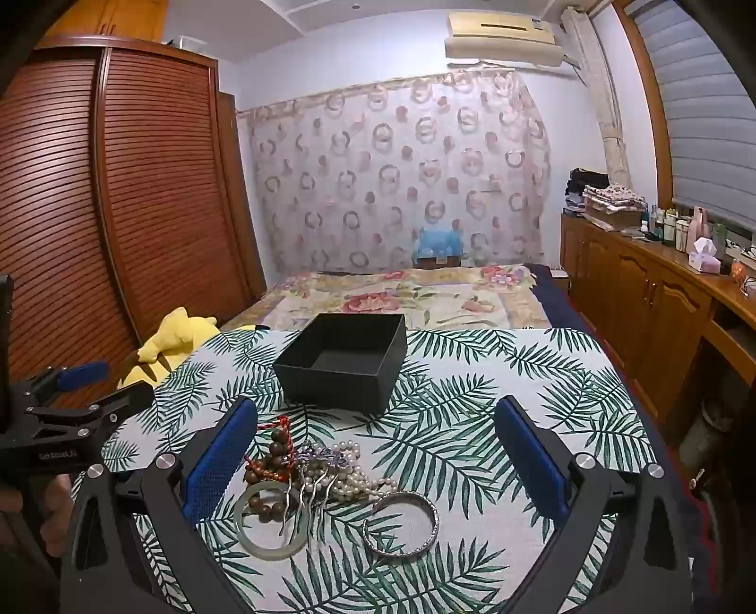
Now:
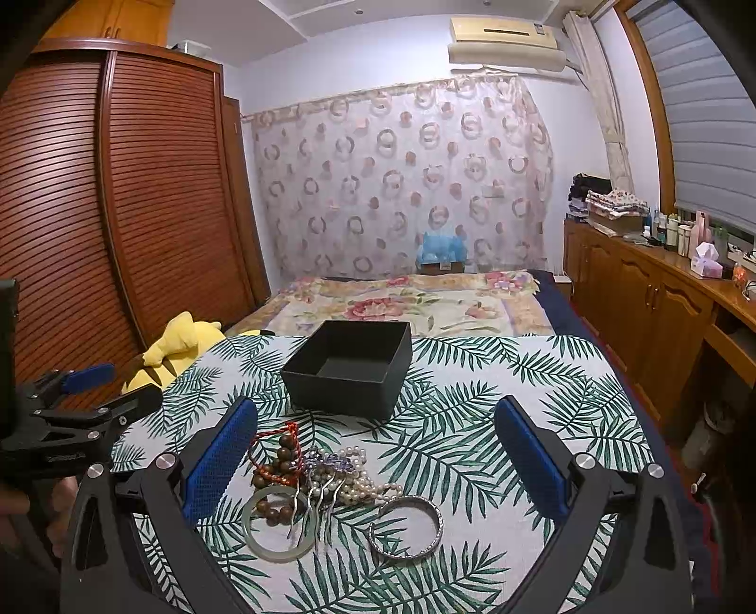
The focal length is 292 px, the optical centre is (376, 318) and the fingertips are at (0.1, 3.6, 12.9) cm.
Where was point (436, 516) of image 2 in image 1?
[432, 513]
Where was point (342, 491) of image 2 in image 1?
[335, 487]
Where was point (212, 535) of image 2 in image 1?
[204, 532]
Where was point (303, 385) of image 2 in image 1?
[296, 379]
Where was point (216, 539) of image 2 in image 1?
[208, 536]
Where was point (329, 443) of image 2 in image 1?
[322, 438]
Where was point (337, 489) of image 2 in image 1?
[329, 485]
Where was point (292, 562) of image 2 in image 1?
[285, 559]
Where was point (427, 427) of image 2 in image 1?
[422, 421]
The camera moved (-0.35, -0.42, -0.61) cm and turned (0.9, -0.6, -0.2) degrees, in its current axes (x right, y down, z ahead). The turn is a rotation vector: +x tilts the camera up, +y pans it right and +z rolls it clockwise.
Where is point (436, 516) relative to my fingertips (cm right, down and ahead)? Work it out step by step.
Match in image 1: (432, 513)
Lens distortion: too large to triangulate
Estimated depth ≈ 19.7 cm
Right of the camera ≈ 5.0 cm
Down from the camera ≈ 16.4 cm
Offset = (right, down, depth) - fingertips = (5.0, 16.4, 19.7) - (0.1, 3.6, 12.9) = (4.9, 12.8, 6.8) cm
Would the fingertips close on that exact spot? no
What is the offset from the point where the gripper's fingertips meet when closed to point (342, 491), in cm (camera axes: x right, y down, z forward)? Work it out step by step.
Match in image 1: (335, 487)
Lens distortion: too large to triangulate
Estimated depth ≈ 22.0 cm
Right of the camera ≈ -3.0 cm
Down from the camera ≈ 15.0 cm
Offset = (right, down, depth) - fingertips = (-3.0, 15.0, 22.0) - (0.1, 3.6, 12.9) = (-3.1, 11.4, 9.1) cm
Would the fingertips close on that exact spot? no
